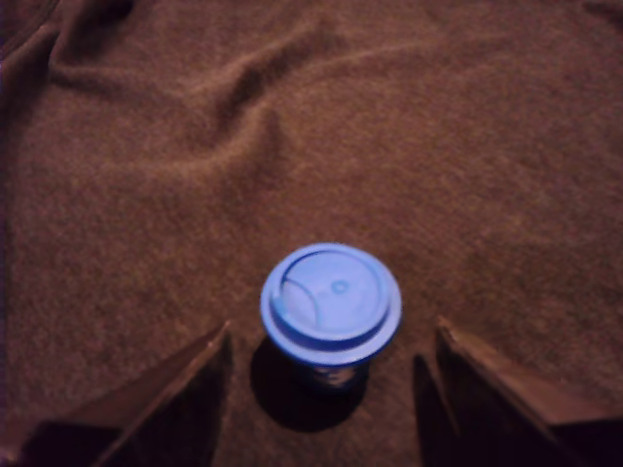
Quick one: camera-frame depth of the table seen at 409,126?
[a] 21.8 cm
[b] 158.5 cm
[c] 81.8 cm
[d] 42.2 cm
[a]
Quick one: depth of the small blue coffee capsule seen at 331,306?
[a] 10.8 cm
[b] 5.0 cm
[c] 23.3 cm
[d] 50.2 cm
[a]
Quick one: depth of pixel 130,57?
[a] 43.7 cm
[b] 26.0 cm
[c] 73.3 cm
[b]
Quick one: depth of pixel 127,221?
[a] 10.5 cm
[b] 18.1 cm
[b]
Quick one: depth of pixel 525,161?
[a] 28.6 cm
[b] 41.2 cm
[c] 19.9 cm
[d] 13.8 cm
[c]
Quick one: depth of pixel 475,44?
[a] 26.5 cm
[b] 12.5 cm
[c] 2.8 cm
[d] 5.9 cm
[a]
